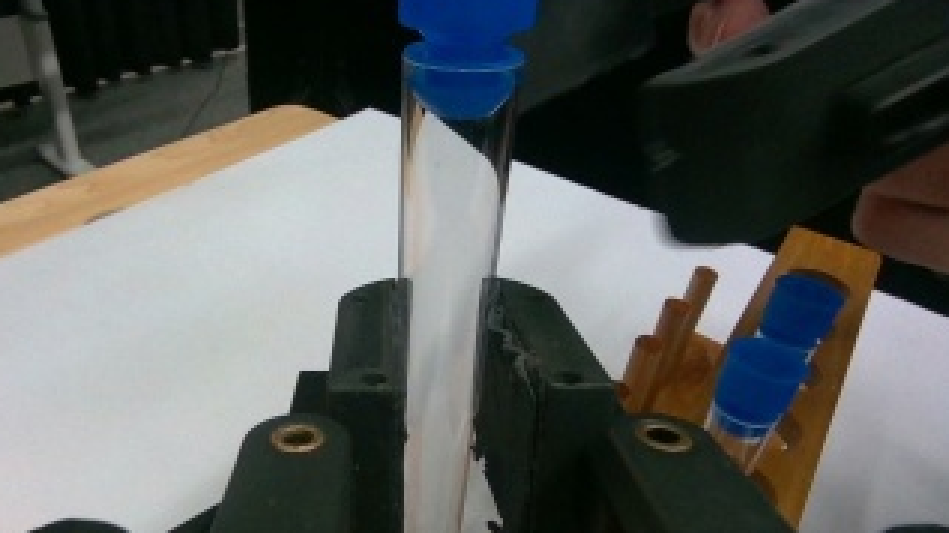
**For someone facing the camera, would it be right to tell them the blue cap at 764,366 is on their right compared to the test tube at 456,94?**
No.

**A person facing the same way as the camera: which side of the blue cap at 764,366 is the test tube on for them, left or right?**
Left.

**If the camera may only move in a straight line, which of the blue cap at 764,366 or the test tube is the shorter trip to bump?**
The test tube.

